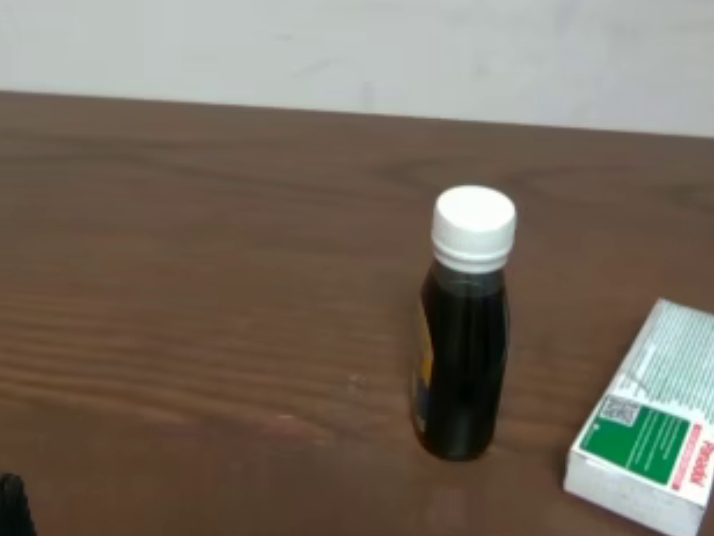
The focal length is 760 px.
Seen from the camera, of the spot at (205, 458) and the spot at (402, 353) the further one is the spot at (402, 353).
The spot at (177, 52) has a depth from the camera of 60.4 cm.
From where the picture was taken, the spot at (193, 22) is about 58.8 cm away.
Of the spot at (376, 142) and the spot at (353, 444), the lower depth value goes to the spot at (353, 444).
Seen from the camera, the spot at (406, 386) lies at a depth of 35.3 cm.
